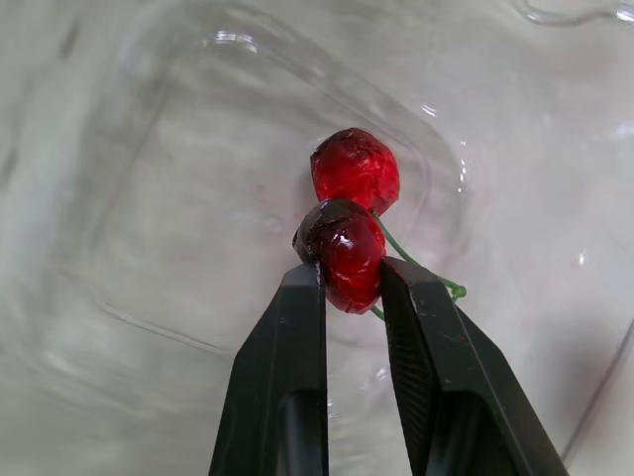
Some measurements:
Please tell me the depth of pixel (207,330) as seen from the camera.
Options: 23.0 cm | 14.7 cm

14.7 cm

Please tell me the depth of pixel (559,116) as seen from the camera.
Options: 16.8 cm | 69.8 cm | 27.0 cm | 43.4 cm

16.8 cm

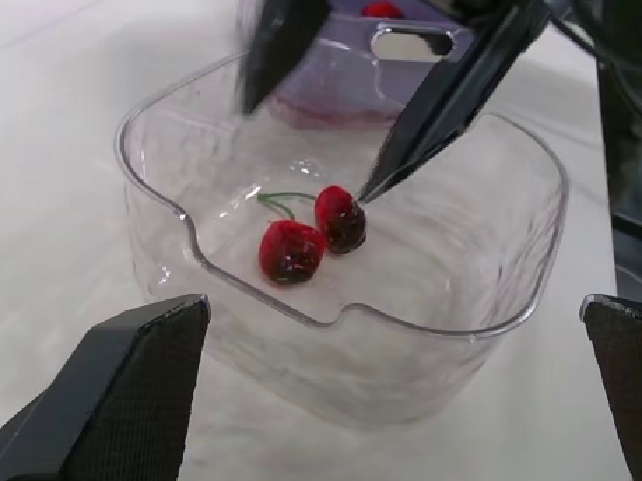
Please tell me the depth of pixel (119,334) as seen from the camera.
Options: 47.6 cm | 25.8 cm | 13.9 cm | 7.5 cm

7.5 cm

Please tell me the depth of pixel (283,66) as seen from the camera.
Options: 32.6 cm | 20.9 cm

20.9 cm

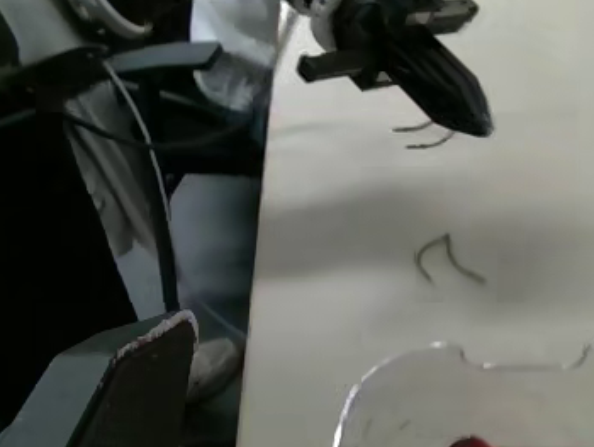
Please tell me the depth of pixel (491,320) as seen from the camera.
Options: 37.9 cm | 26.5 cm

37.9 cm

Please tell me the depth of pixel (448,192) as seen from the camera.
Options: 46.8 cm | 101.3 cm

46.8 cm

